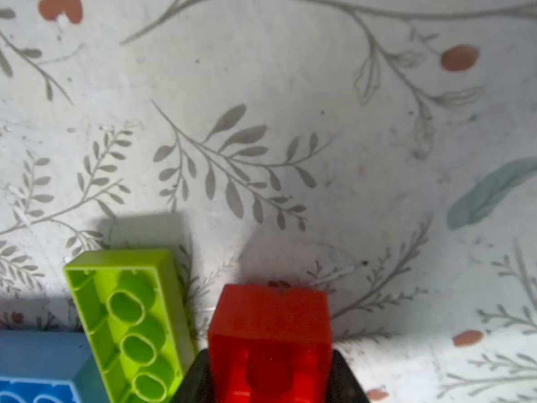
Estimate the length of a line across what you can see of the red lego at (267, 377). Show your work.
Real size ≈ 3.0 cm
Opposite edges: (213, 377), (327, 377)
Apparent size = 327 - 213 = 114 px
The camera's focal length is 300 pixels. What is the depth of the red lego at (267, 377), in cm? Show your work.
Depth = focal length × real size / apparent size = 300 × 3.0 / 114 = 7.9 cm
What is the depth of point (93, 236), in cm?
10.6
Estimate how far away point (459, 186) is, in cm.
8.3
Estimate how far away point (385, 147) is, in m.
0.082
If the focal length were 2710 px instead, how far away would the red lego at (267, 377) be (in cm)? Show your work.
Depth = focal length × real size / apparent size = 2710 × 3.0 / 114 = 71.3 cm
